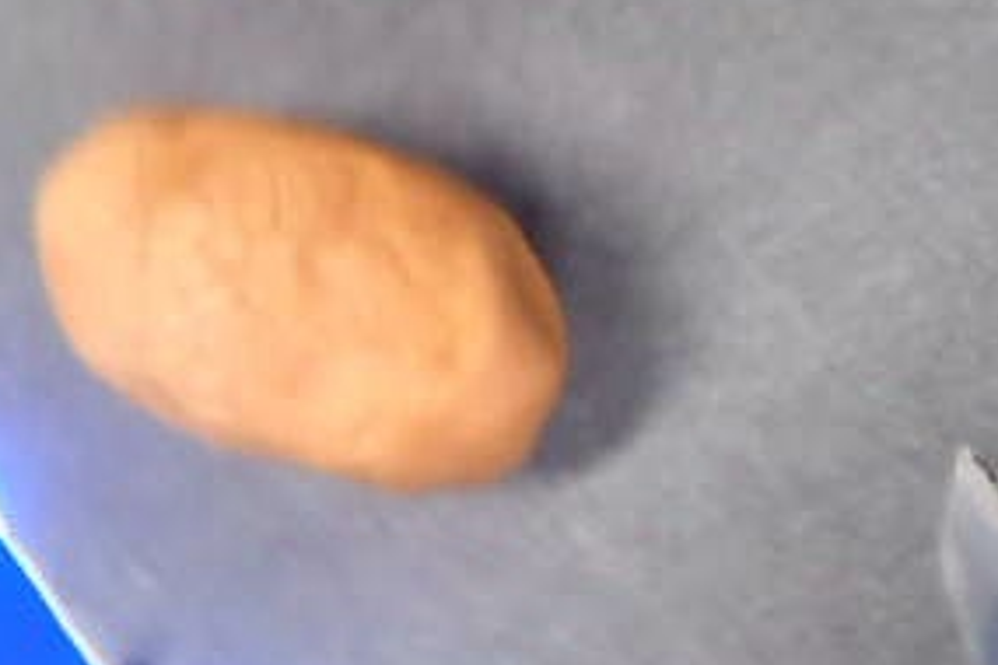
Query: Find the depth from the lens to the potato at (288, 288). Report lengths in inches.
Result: around 9.5 in
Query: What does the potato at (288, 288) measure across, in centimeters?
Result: around 5.1 cm
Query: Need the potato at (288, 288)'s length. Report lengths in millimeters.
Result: around 90 mm
